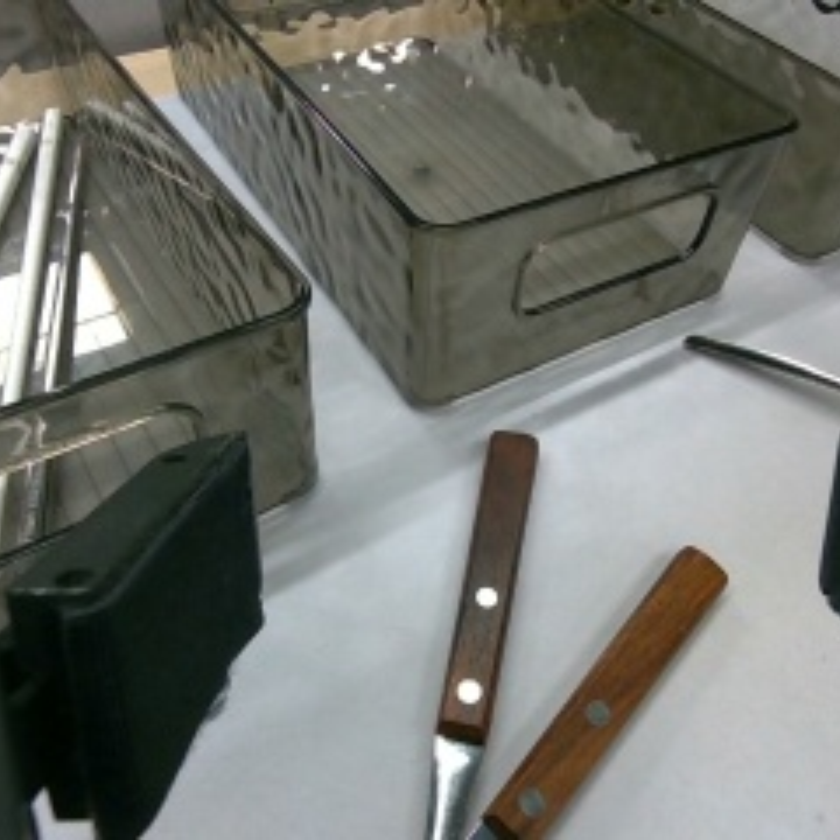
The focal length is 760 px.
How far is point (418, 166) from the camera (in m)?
0.36
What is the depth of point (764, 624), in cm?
22.1
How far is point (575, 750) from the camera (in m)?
0.18
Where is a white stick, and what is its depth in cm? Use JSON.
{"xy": [1, 194], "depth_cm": 31.1}
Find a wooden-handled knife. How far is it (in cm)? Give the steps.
Position in the image: (614, 705)
Endpoints: (579, 690), (624, 723)
Size in the image = √((624 − 579)² + (723 − 690)²) = 56 px
Actual size ≈ 1.4 cm
Depth = focal length × actual size ÷ size in the image = 760 × 1.4 ÷ 56 = 19.0 cm
